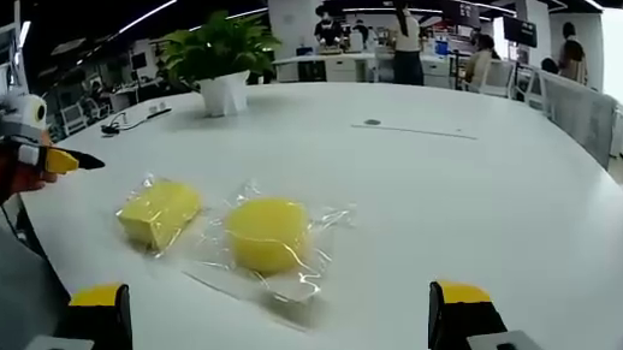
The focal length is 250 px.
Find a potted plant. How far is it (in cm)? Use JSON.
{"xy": [212, 57], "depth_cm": 65.5}
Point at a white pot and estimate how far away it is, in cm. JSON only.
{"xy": [223, 93], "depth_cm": 71.5}
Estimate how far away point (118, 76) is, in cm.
479.9
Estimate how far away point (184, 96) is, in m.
1.349
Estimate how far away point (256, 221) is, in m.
0.234
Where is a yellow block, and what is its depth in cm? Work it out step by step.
Position in the image: (266, 227)
Edge pixels: (230, 236), (307, 236)
Size in pixels = 307 - 230 = 77 px
Physical size ~ 7.0 cm
Depth = focal length * physical size / size in pixels = 250 * 7.0 / 77 = 22.7 cm
